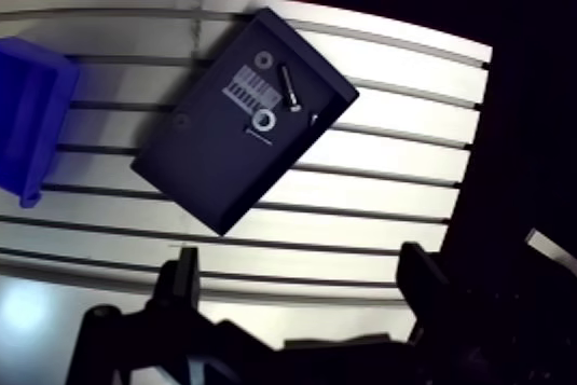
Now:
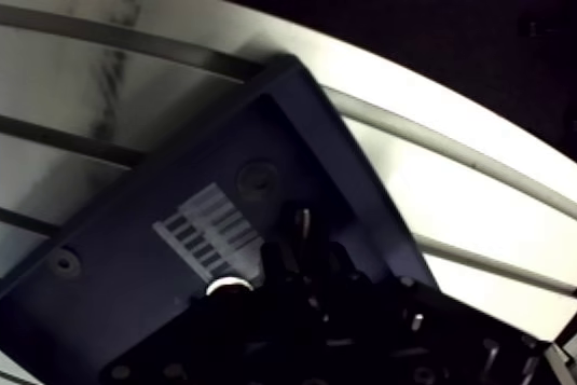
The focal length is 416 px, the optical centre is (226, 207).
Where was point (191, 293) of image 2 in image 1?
[244, 122]
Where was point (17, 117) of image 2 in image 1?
[153, 55]
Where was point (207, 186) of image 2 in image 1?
[242, 66]
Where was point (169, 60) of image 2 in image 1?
[217, 20]
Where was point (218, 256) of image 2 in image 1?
[254, 99]
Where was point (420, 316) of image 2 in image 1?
on the gripper
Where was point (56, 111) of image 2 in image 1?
[172, 49]
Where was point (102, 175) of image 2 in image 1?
[196, 74]
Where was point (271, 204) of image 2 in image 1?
[271, 69]
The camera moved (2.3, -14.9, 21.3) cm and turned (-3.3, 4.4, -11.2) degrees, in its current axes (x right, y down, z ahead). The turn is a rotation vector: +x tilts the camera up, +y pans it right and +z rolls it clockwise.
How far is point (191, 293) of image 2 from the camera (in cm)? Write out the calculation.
In image 1: (244, 122)
Lens distortion: small
Corrected for the turn = (244, 122) rotated by (3.3, -4.4, 11.2) degrees = (231, 99)
Shift in y = 99 - 293 = -194 px
Pixels from centre = 99 - 207 = -108 px
Depth = (focal length · move down - pixels from centre · move ahead) / shift = (416 · (-14.9) - (-108) · 21.3) / (-194) = (-6198.4 - (-2300.4)) / (-194) = -3898 / (-194) = 20.1 cm
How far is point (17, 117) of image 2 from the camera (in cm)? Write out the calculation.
In image 1: (153, 55)
Lens distortion: too large to triangulate
Depth by eye ≈ 16.4 cm
